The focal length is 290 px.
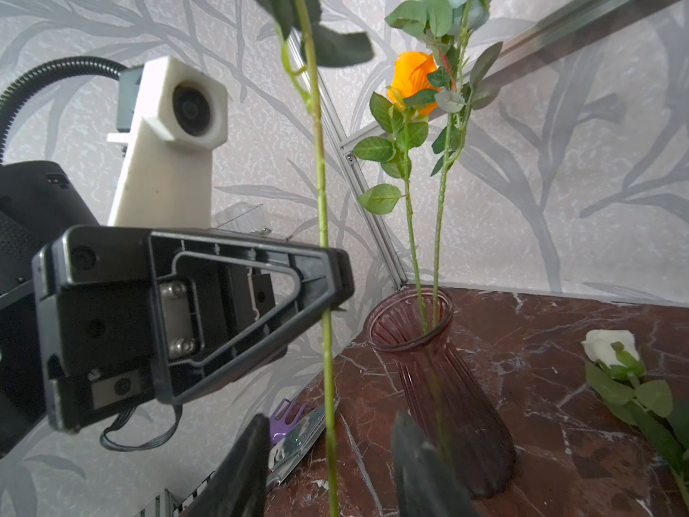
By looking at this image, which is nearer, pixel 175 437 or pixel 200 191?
pixel 200 191

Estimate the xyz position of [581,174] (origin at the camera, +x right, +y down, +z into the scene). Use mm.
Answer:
(355, -118, 461)

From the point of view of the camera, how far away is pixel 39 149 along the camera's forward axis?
461 millimetres

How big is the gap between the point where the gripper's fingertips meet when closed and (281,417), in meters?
0.539

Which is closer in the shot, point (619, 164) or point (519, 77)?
point (619, 164)

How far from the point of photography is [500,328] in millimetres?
536

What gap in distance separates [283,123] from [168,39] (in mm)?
265

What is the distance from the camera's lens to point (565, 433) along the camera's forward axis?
356 millimetres

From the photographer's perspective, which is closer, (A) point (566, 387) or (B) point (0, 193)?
(B) point (0, 193)

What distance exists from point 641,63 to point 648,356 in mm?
334

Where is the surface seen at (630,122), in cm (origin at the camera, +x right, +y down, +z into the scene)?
(36.5, -16.4, 39.8)

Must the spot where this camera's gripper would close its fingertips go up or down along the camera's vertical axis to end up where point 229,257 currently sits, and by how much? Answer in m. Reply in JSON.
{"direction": "up", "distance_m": 0.051}

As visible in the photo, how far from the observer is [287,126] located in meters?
0.711

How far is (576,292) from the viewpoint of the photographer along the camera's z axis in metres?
0.549

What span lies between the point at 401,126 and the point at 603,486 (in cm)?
41.3

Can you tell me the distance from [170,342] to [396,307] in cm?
27.3

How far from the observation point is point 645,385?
339 millimetres

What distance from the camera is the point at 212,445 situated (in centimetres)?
61.8

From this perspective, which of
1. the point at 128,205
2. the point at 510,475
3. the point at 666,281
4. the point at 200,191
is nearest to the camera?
the point at 128,205

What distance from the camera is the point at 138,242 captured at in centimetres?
11.0

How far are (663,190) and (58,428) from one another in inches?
24.40

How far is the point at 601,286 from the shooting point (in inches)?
20.29

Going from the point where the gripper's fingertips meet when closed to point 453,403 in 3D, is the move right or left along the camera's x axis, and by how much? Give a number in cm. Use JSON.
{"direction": "right", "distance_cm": 11.9}

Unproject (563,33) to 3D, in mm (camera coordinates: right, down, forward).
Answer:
(263, -255, 370)

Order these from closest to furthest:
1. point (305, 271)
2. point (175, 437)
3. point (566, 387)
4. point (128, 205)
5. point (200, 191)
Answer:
point (305, 271), point (128, 205), point (200, 191), point (566, 387), point (175, 437)

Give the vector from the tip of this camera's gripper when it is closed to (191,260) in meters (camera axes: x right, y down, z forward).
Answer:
(-0.055, -0.050, 0.019)

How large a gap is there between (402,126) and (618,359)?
14.53 inches
